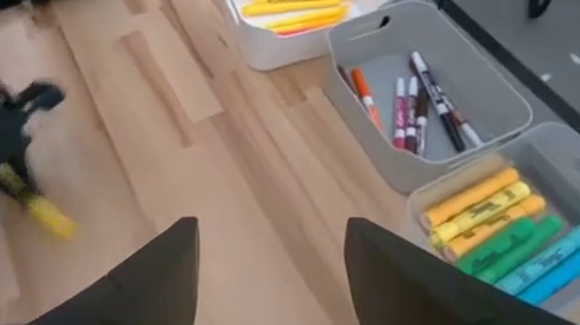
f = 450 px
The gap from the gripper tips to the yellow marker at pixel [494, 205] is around forty-two centimetres.
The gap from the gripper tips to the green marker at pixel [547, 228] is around forty-four centimetres.
